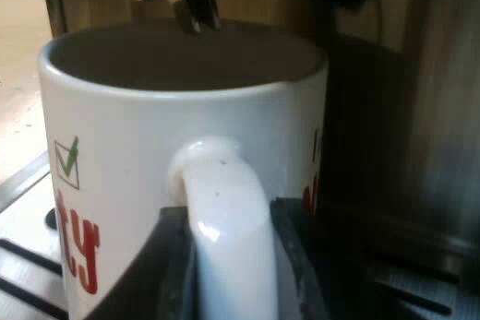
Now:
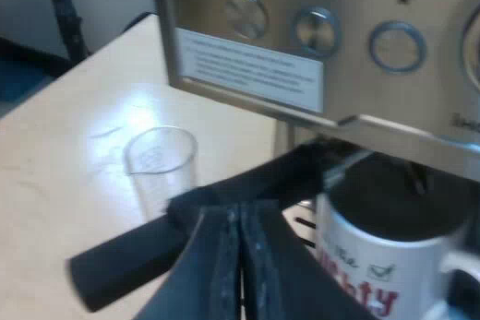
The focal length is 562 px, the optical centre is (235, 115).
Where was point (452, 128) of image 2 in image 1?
out of view
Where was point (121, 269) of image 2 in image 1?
out of view
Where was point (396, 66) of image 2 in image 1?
out of view
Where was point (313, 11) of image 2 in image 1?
out of view
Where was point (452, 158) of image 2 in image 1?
out of view
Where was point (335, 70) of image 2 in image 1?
out of view
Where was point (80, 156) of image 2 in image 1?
out of view
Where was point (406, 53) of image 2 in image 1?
out of view
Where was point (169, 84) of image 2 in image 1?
out of view
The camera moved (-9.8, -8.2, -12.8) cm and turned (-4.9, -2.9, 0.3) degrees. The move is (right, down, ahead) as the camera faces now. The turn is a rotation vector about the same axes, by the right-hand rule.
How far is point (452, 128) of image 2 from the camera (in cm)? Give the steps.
In image 1: out of view, so can't triangulate
Depth by eye ≈ 20.1 cm
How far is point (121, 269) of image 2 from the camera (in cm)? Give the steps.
In image 1: out of view, so can't triangulate
Depth by eye ≈ 22.6 cm
